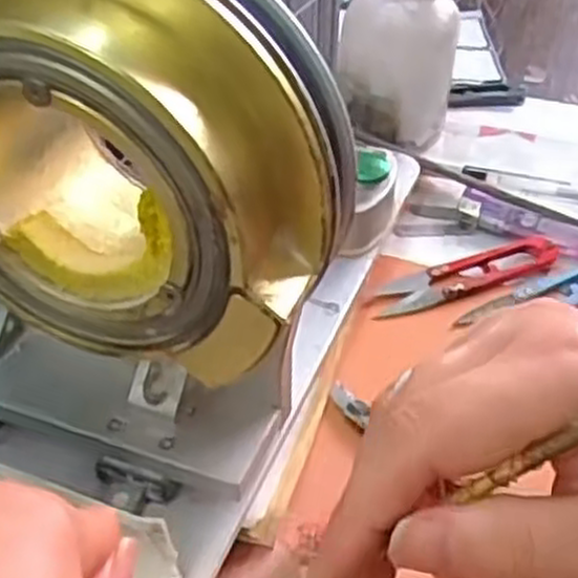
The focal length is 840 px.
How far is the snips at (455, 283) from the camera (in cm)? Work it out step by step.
Edge pixels: (376, 316), (559, 254)
Physical size ≈ 9.4 cm
Size in the image = √((559 − 376)² + (316 − 254)²) = 193 px
Distance from the camera = focal length × physical size ÷ size in the image = 840 × 9.4 ÷ 193 = 40.9 cm
